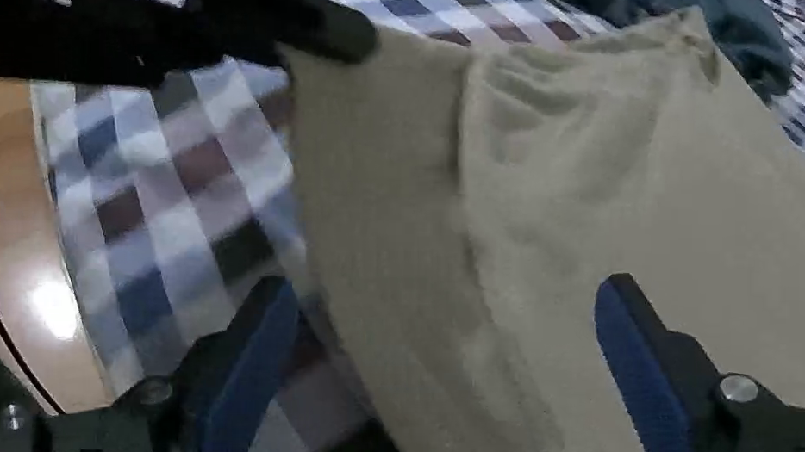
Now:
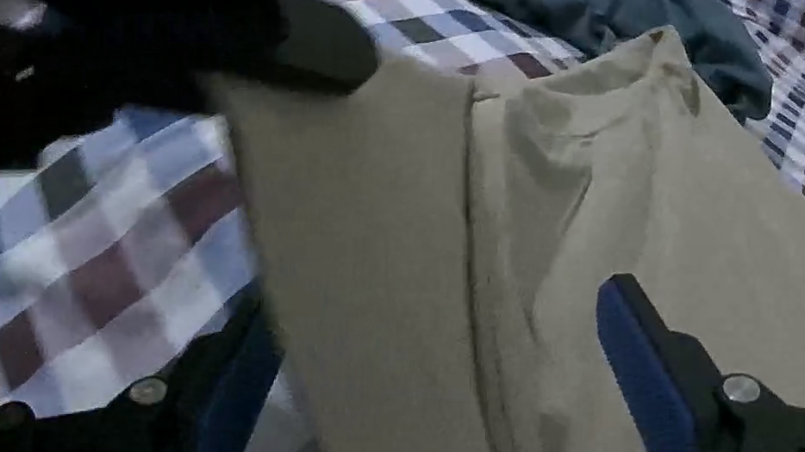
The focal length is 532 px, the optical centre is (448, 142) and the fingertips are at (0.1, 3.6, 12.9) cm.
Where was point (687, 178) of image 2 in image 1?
[699, 138]
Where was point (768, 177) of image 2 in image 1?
[785, 146]
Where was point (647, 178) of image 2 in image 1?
[659, 132]
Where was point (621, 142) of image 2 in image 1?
[636, 98]
